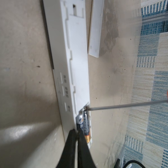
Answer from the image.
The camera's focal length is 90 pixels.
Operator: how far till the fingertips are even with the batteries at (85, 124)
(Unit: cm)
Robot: 0.5 cm more.
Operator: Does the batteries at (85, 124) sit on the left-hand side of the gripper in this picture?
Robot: nope
